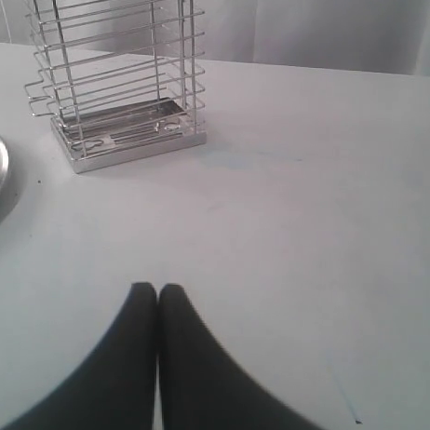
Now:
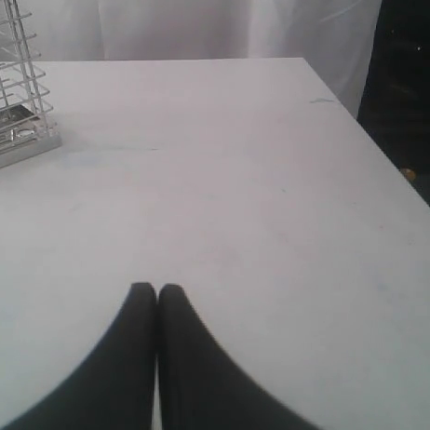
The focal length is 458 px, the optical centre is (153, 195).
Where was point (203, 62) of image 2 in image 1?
[362, 74]
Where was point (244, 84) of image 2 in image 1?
[408, 102]
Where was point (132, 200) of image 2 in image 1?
[272, 209]
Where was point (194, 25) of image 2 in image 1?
[357, 34]
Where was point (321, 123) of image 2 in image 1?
out of view
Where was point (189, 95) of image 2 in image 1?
[343, 107]
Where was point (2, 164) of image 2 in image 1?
[148, 153]
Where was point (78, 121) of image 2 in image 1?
[223, 121]
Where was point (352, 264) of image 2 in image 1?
out of view
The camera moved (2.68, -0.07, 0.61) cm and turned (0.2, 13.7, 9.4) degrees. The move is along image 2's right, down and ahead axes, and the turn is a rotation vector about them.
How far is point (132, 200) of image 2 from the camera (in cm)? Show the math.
Match in image 1: (272, 209)
Lens distortion: small
Corrected for the turn = (272, 209) rotated by (-0.2, -13.7, -9.4) degrees = (161, 200)
Parallax in x = 161 - 132 = 29 px
Pixels from centre = 161 - 153 = 8 px
Depth = (focal length · move right - pixels from centre · move ahead) / parallax = (458 · 2.68 - 8 · 0.61) / 29 = (1227.44 - 4.88) / 29 = 1222.56 / 29 = 42.2 cm
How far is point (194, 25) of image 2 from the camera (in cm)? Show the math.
Match in image 1: (357, 34)
Lens distortion: small
Corrected for the turn = (357, 34) rotated by (-0.2, -13.7, -9.4) degrees = (210, 26)
Parallax in x = 210 - 194 = 16 px
Pixels from centre = 210 - 153 = 57 px
Depth = (focal length · move right - pixels from centre · move ahead) / parallax = (458 · 2.68 - 57 · 0.61) / 16 = (1227.44 - 34.77) / 16 = 1192.67 / 16 = 74.5 cm
